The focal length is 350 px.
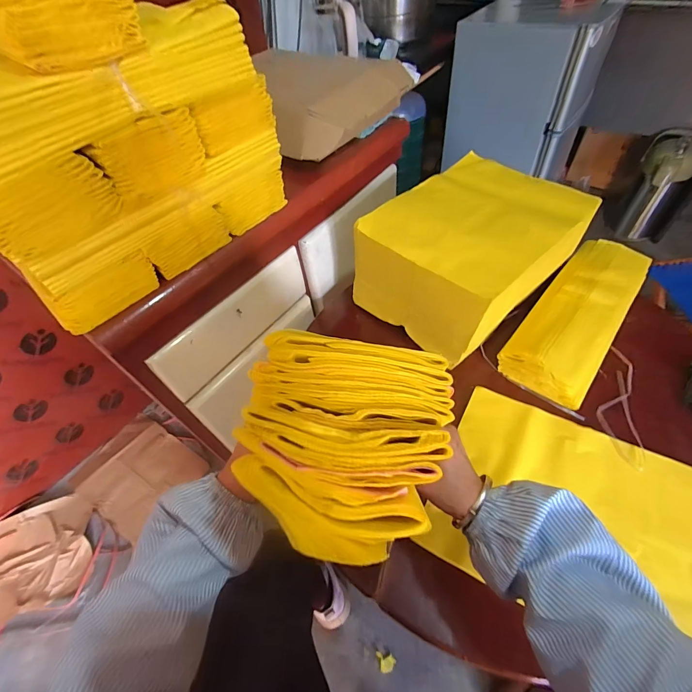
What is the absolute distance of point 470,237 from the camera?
0.55 m

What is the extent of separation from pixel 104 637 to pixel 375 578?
302 millimetres

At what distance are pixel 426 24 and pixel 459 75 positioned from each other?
19.6cm

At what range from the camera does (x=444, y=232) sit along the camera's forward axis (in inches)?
22.15

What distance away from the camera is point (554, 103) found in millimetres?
1035

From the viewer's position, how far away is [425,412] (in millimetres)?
203

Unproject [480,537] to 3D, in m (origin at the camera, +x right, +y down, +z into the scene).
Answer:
(0.128, 0.182, 0.337)

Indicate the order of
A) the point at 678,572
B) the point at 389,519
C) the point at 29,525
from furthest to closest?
1. the point at 29,525
2. the point at 678,572
3. the point at 389,519

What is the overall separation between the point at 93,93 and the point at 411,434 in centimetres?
44.5

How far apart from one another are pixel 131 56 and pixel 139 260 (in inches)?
8.60

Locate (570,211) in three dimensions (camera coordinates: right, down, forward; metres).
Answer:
(0.375, -0.225, 0.594)

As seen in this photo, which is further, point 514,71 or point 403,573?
point 514,71

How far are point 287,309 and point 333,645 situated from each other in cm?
75.1

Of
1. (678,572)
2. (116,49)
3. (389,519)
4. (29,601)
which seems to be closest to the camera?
(389,519)

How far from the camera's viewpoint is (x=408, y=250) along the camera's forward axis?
560 millimetres

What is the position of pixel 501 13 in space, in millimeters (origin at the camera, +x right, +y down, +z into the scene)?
(562, -1204, 1283)

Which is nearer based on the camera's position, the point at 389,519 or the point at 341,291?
the point at 389,519

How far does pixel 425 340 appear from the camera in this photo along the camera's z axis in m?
0.64

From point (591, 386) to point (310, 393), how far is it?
1.896ft

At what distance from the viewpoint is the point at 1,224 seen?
0.34 metres

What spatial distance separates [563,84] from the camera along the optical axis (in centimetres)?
99.7

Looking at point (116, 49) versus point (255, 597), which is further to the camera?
point (255, 597)

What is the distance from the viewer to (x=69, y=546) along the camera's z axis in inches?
37.97
